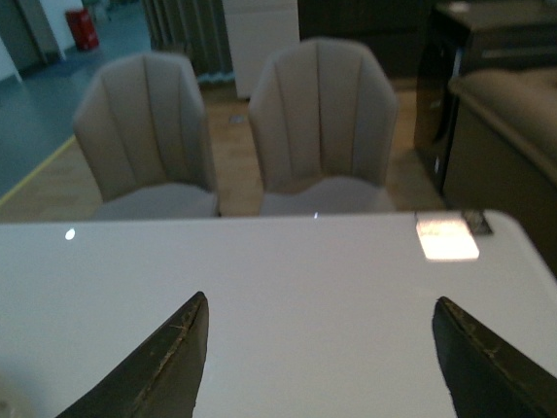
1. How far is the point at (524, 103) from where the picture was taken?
50.7 inches
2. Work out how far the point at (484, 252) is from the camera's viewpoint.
27.4 inches
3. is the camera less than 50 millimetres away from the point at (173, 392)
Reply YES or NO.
NO
